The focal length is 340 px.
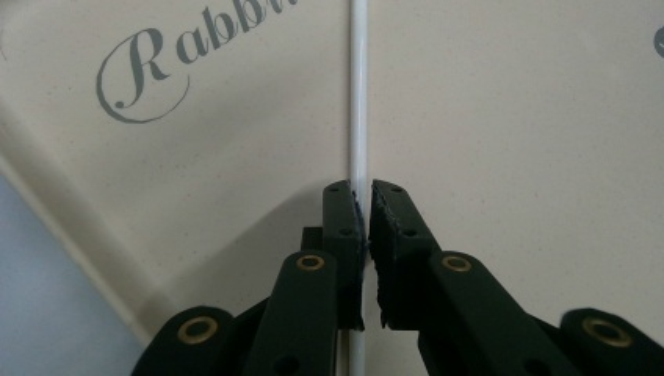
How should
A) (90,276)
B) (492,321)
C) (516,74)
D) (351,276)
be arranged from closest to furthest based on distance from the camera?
1. (492,321)
2. (351,276)
3. (90,276)
4. (516,74)

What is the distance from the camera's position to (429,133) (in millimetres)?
136

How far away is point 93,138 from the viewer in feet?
0.362

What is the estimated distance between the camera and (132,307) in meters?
0.096

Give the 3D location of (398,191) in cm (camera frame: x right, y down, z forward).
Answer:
(1.9, 0.1, 9.5)

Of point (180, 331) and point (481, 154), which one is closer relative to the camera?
point (180, 331)

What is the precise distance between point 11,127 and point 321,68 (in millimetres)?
104

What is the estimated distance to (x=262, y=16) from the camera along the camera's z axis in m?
0.136

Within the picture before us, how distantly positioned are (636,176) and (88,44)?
0.751 ft

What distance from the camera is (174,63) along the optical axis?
12.3 centimetres

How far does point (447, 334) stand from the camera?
63mm

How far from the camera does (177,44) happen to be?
0.126m

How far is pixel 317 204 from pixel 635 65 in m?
0.180

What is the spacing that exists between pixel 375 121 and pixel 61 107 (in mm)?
108

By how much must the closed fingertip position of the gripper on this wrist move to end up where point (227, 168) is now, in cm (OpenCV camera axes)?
(-4.5, -1.4, 0.3)

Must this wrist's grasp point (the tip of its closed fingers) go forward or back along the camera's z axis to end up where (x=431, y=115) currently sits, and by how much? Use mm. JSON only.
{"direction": "forward", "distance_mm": 25}

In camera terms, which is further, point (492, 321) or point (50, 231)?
point (50, 231)

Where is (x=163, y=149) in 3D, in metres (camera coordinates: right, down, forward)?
(-0.057, -0.013, 0.114)

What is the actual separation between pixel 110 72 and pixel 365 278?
0.364 feet

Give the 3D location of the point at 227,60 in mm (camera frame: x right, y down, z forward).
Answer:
(-39, -48, 128)

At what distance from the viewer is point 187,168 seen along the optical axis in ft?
0.372

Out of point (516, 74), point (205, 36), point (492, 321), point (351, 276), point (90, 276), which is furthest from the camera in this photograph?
point (516, 74)

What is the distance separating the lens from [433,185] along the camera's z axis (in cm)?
13.0

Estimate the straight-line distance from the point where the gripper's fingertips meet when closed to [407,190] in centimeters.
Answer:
2.4

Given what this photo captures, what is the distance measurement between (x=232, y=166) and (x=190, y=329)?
6.8 cm

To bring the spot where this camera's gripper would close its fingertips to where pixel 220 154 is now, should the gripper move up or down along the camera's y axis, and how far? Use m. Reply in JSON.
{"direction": "up", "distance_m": 0.019}
